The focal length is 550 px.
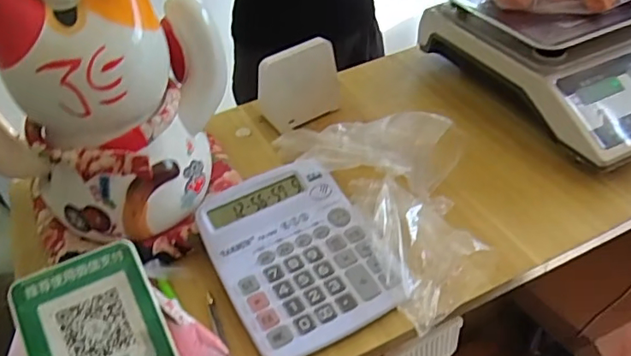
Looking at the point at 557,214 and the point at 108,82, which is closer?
the point at 108,82

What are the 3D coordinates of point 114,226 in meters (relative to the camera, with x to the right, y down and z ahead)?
(-0.181, 0.043, 0.491)

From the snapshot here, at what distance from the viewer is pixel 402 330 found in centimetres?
44.2

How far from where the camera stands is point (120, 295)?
41.4cm

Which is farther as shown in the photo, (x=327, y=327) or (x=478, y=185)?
(x=478, y=185)

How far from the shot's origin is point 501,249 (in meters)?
0.499

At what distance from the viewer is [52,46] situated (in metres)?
0.410

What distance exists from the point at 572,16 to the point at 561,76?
0.083 m

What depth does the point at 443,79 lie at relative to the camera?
0.720 m

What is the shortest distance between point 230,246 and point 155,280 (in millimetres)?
75

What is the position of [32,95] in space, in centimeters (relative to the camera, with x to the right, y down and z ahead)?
(-22.1, -6.5, 42.8)

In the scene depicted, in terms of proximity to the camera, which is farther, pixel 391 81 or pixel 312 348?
pixel 391 81

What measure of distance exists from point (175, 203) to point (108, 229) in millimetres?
64

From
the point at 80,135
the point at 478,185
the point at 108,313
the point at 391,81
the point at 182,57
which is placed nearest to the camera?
the point at 108,313

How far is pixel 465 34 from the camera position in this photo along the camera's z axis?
0.656m

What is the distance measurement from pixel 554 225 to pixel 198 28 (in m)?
0.382

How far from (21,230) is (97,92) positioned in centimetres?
24.3

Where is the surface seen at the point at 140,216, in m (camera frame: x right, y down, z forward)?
(-0.160, 0.036, 0.499)

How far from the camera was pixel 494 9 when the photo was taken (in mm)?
630

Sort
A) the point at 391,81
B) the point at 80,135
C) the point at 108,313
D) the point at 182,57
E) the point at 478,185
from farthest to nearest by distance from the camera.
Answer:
the point at 391,81 → the point at 478,185 → the point at 182,57 → the point at 80,135 → the point at 108,313

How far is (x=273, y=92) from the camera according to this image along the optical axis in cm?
64.0

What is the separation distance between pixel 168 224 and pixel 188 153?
0.070m

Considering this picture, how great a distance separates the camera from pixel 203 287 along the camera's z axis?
1.617 ft
